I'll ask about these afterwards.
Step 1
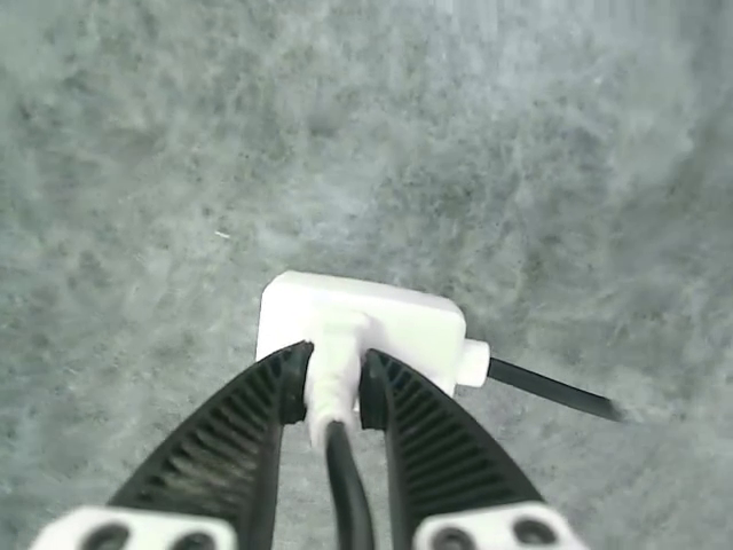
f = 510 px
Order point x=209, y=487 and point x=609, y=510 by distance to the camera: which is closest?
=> point x=209, y=487
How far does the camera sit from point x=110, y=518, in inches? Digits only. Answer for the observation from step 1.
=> 2.8
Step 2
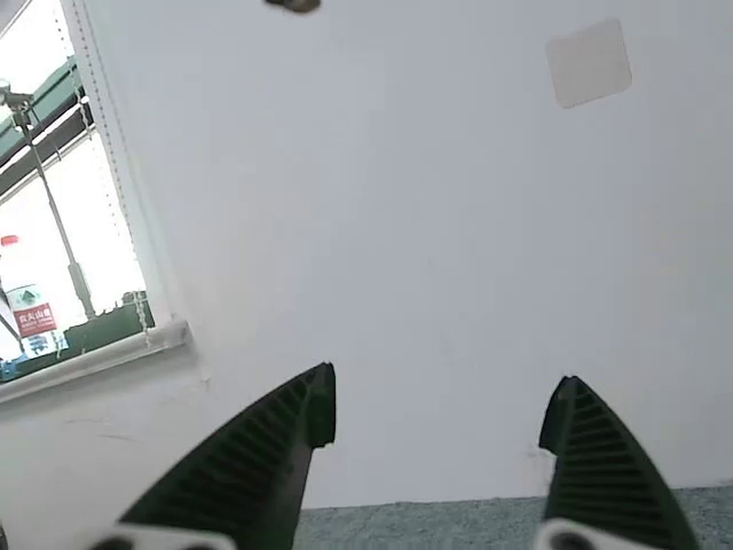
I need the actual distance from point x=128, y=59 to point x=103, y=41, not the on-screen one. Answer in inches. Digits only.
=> 2.1
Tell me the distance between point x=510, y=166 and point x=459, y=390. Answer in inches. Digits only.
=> 8.7
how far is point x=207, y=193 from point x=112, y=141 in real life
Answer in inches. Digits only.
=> 6.8
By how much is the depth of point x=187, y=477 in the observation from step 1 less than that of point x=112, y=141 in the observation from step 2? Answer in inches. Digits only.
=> 23.8
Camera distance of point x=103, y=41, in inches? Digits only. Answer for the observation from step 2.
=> 26.6
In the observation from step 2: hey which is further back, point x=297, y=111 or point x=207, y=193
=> point x=207, y=193
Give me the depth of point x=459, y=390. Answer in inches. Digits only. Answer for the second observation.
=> 20.2
